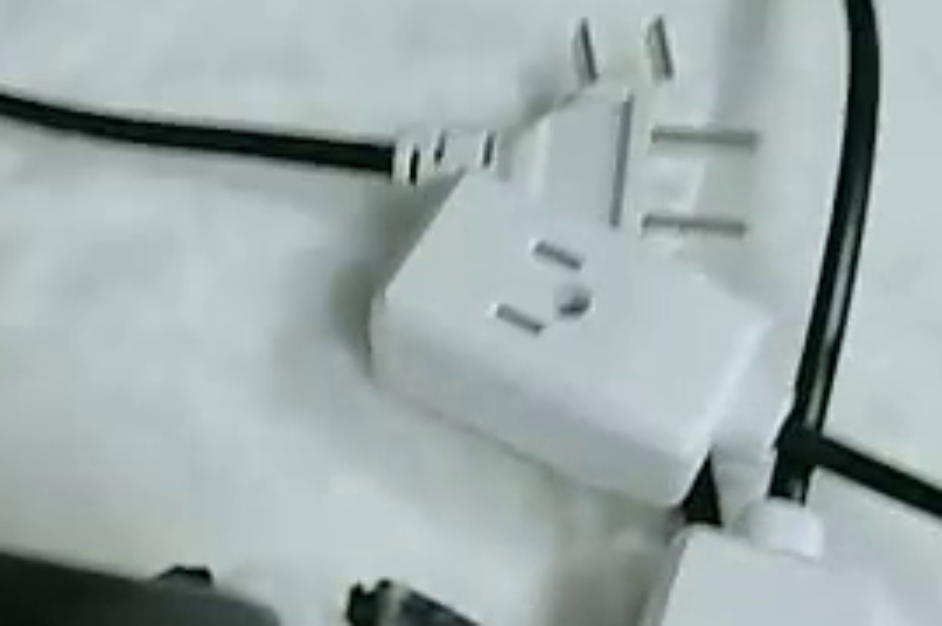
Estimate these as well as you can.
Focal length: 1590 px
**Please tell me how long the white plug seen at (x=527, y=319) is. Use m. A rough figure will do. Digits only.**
0.05

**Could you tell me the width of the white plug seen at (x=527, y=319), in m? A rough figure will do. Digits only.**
0.03

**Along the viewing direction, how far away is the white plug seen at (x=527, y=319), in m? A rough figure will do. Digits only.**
0.22

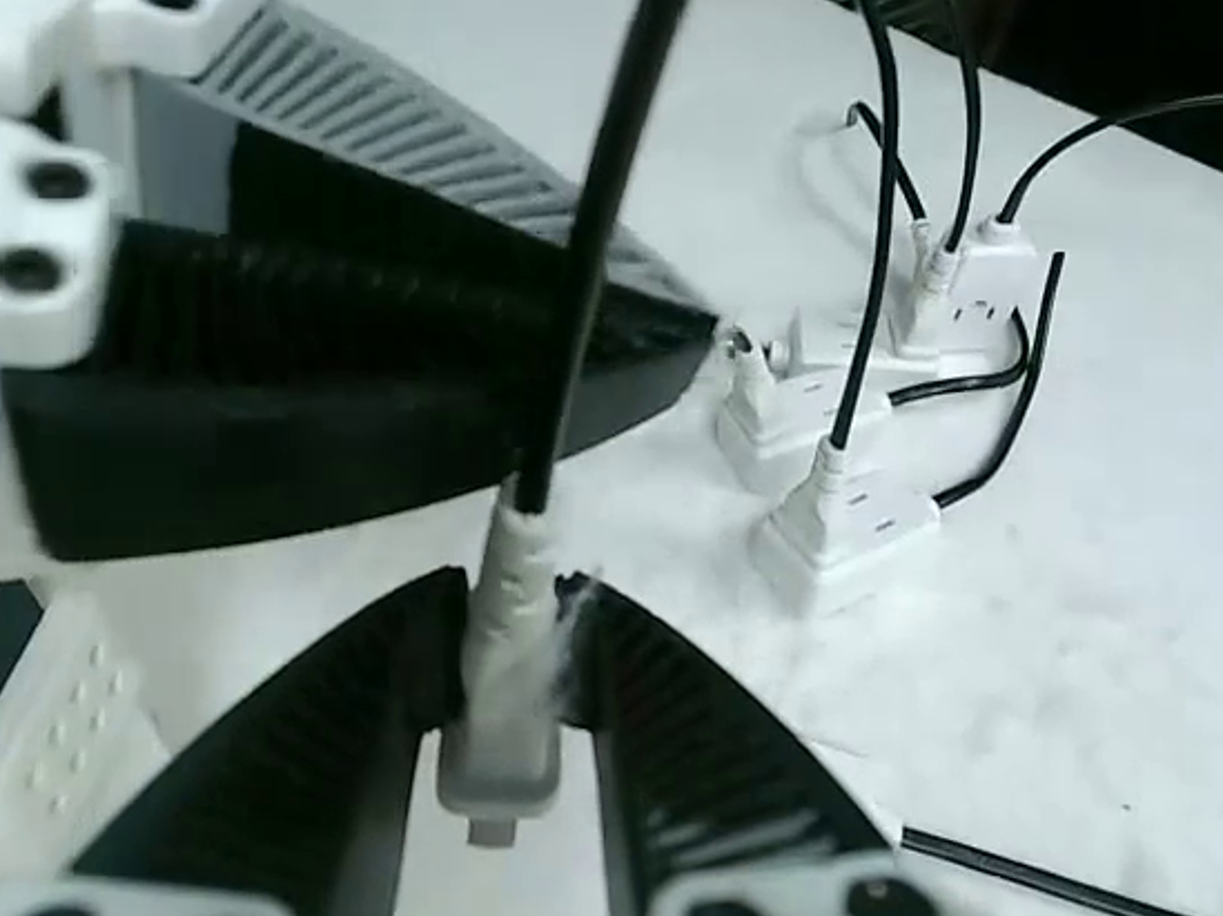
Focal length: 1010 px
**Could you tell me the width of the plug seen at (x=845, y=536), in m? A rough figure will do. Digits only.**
0.04

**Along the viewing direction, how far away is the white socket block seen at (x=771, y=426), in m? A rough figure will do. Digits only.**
0.33

